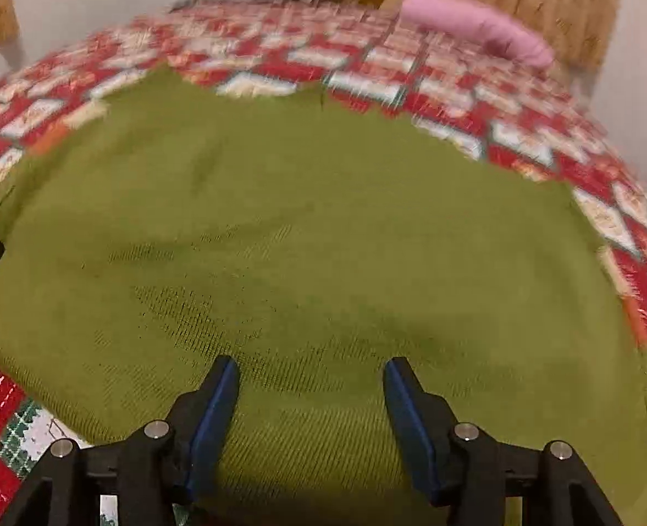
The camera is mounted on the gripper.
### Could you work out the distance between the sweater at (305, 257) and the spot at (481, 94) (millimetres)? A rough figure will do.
Roughly 470 mm.

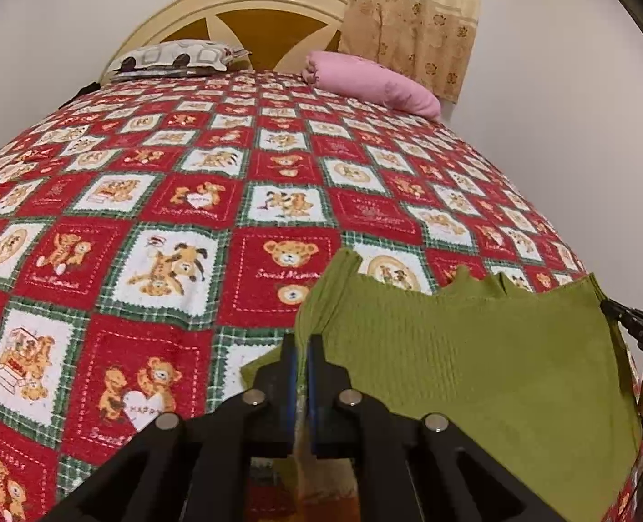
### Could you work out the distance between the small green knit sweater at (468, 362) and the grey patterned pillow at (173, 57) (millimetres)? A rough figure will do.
Roughly 1297 mm.

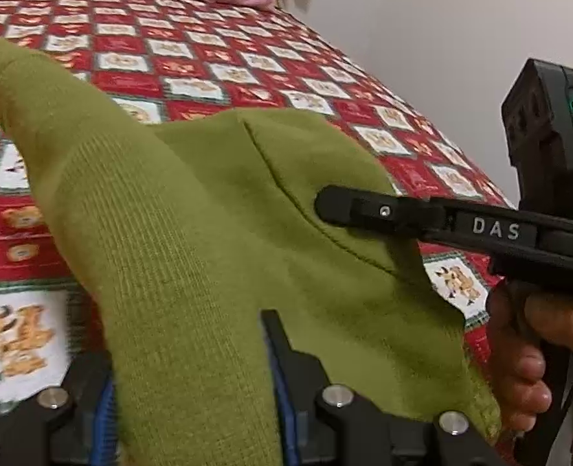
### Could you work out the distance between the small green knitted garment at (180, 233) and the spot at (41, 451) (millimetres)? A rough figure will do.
Roughly 70 mm.

